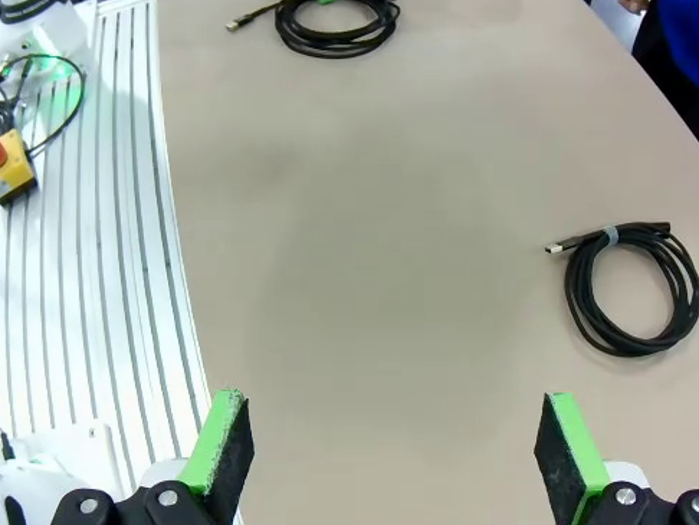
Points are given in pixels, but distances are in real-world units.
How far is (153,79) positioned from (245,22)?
24.9cm

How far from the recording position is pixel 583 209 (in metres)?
0.475

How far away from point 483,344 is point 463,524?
0.146 metres

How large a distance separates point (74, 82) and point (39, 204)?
0.815 feet

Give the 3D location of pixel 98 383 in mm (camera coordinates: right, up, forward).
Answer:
(-291, -138, 544)

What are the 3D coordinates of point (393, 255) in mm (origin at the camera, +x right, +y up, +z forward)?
(38, 6, 452)

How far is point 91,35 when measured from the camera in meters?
0.833

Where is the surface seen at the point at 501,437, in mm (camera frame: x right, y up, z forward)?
(117, -137, 378)

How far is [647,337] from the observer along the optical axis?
41.4cm

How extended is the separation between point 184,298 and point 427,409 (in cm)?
33.3

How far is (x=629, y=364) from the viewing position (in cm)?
40.2

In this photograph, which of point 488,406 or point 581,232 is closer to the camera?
point 488,406

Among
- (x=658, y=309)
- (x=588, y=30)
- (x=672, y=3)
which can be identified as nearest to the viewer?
(x=658, y=309)

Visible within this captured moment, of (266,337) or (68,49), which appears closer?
(266,337)

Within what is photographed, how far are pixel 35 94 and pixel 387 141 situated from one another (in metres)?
0.660

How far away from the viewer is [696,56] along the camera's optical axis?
66.8 centimetres

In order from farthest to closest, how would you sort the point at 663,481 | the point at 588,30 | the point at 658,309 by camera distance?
the point at 588,30
the point at 658,309
the point at 663,481

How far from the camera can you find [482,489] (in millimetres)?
360

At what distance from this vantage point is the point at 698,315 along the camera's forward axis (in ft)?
1.292

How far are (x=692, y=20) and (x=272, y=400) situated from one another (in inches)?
31.94

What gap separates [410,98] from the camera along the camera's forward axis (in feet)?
1.770

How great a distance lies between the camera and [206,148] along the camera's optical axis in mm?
509

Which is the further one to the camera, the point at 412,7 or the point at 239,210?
the point at 412,7
